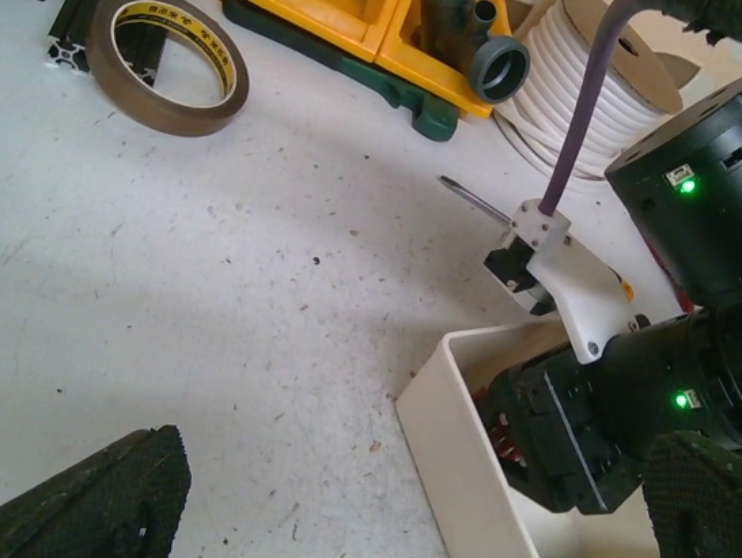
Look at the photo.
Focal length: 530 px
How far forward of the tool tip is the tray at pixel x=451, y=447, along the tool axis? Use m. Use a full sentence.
Looking down the gripper's axis, the fingertips are behind the tray at pixel x=451, y=447 by 0.129 m.
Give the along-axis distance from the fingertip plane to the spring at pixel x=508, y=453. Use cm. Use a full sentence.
Moving straight along its axis, the tool tip reaches the level of the spring at pixel x=508, y=453 after 12.6 cm.
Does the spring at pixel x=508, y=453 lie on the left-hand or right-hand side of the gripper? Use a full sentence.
With respect to the fingers, the spring at pixel x=508, y=453 is located on the right.
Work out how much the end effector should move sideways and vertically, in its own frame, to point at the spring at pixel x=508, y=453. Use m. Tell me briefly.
It's 0.042 m to the right and 0.120 m down.
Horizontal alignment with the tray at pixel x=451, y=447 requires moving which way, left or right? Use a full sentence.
To line up with the tray at pixel x=451, y=447, the gripper must shift right.
